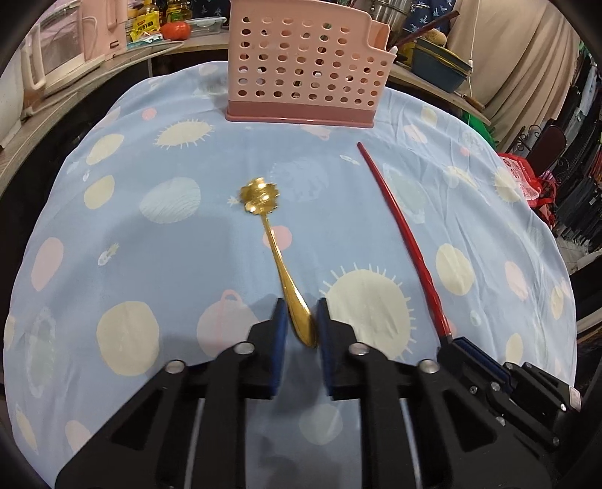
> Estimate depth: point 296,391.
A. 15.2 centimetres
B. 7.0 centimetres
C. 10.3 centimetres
C
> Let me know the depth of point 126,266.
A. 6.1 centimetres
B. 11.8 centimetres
B
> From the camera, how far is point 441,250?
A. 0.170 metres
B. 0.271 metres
A
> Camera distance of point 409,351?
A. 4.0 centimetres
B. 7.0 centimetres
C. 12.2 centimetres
C
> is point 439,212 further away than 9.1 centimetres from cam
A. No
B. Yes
B
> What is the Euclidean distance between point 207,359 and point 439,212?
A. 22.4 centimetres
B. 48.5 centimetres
A
